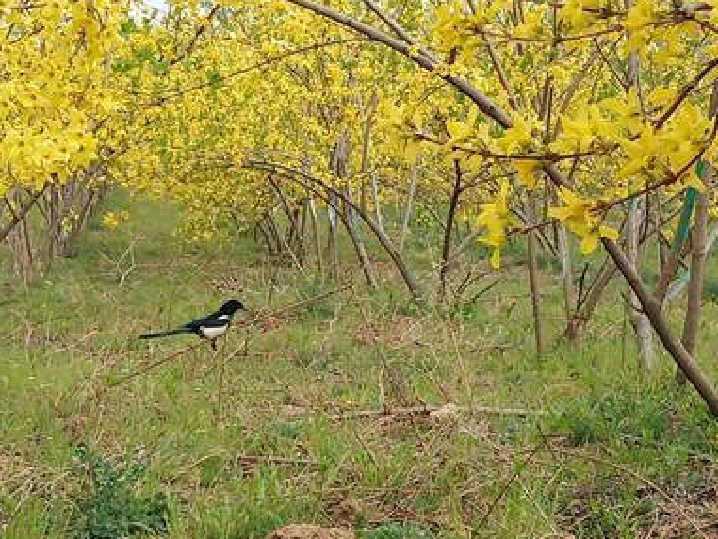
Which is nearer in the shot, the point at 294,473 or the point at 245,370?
the point at 294,473

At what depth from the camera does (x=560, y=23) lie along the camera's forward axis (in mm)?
2097

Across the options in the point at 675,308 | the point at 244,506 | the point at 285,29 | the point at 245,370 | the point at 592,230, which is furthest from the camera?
the point at 675,308

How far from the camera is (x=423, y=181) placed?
13.1 metres

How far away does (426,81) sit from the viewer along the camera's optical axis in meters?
8.54

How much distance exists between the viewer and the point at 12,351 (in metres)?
7.44

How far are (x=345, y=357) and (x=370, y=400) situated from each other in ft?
6.05

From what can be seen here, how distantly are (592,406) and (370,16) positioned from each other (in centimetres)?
569

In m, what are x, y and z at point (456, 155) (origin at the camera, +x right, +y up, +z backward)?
(0.18, 0.21, -2.04)

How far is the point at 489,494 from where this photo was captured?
3.95m

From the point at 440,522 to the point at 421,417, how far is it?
1.11 m

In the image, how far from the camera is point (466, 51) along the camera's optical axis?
2037 millimetres

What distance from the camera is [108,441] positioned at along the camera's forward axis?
187 inches

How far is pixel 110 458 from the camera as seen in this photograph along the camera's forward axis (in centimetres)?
437

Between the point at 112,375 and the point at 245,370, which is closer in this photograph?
the point at 112,375

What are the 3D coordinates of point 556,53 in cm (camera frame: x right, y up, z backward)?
(124, 135, -679)

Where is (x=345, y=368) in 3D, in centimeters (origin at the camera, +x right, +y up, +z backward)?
(-9, -64, -698)

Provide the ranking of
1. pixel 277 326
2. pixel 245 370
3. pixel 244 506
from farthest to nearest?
1. pixel 277 326
2. pixel 245 370
3. pixel 244 506

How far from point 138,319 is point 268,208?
4868mm

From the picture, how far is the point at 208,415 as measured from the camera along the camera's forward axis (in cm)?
521

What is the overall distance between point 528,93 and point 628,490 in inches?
158

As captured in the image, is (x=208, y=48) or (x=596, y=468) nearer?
(x=596, y=468)

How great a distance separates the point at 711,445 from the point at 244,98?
6142 mm
